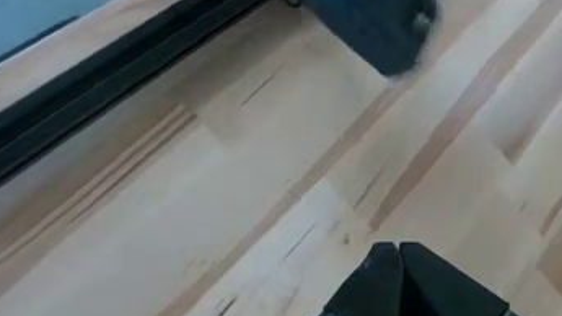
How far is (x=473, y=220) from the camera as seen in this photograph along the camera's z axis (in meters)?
0.32

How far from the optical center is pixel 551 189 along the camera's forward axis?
0.34 m

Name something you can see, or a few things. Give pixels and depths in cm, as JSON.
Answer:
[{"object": "dark frame rail", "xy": [79, 124], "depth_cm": 25.8}]

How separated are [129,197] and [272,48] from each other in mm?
117

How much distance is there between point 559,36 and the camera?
398 mm

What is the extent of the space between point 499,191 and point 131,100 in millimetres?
228

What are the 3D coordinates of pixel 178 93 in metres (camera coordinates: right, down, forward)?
(-0.051, -0.033, 0.283)

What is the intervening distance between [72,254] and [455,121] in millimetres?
234

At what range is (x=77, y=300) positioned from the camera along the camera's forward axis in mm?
239

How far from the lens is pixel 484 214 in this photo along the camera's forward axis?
32.0cm

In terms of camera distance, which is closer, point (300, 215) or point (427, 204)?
point (300, 215)

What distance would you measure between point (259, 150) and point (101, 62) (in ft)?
0.28

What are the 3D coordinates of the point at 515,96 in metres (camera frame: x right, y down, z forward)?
(0.168, -0.044, 0.361)

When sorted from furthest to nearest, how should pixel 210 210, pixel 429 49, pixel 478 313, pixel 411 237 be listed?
pixel 429 49
pixel 411 237
pixel 210 210
pixel 478 313

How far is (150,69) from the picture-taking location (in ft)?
0.89

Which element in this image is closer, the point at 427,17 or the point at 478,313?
the point at 478,313

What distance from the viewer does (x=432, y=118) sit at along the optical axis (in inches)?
13.03

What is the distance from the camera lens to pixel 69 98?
25.0 centimetres
